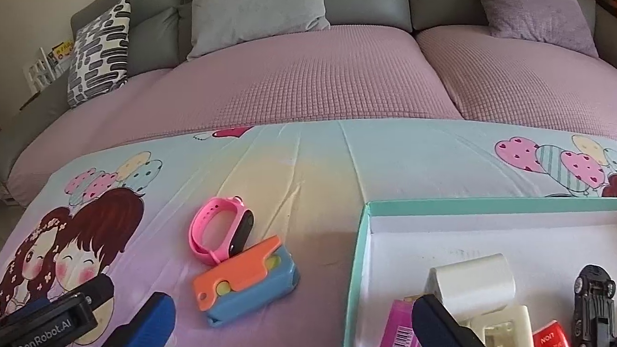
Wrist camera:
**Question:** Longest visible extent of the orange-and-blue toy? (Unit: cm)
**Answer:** roughly 6.9 cm

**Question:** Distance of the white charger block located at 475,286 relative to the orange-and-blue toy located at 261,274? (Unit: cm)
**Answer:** roughly 12.4 cm

